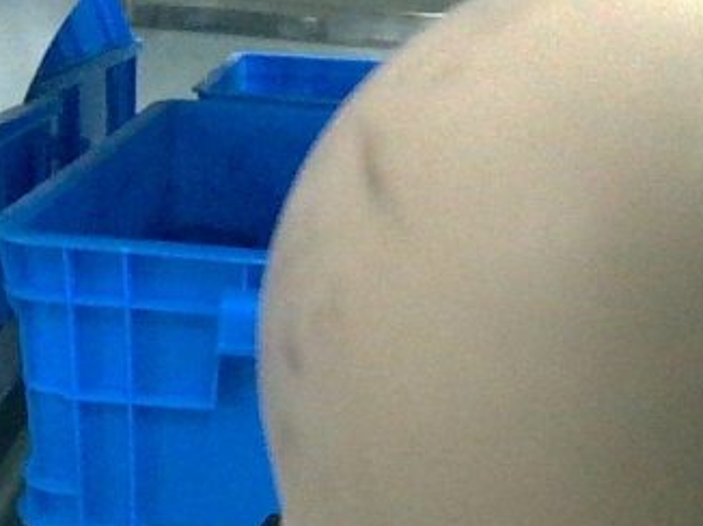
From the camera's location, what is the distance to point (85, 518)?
1.395 feet

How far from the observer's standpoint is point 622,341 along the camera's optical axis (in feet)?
0.169

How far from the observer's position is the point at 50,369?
0.398 metres

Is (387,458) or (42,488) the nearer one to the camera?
(387,458)

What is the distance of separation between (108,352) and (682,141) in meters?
0.366

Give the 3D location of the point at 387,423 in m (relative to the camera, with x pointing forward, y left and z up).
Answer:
(0.059, -0.002, -0.011)

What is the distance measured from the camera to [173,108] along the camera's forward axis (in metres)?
0.773

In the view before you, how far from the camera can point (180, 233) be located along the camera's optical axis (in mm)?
812

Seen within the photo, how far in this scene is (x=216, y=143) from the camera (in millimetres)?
794

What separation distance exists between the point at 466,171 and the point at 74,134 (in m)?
0.822

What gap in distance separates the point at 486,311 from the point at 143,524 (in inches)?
16.40

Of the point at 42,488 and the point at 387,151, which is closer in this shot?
the point at 387,151

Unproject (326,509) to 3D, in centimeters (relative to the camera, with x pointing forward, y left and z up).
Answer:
(6.3, 0.2, -1.8)

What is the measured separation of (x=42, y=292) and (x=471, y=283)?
14.09 inches

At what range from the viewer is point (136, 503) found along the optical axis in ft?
1.400

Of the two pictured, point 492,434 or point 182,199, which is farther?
point 182,199

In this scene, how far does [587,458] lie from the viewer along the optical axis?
0.171 feet
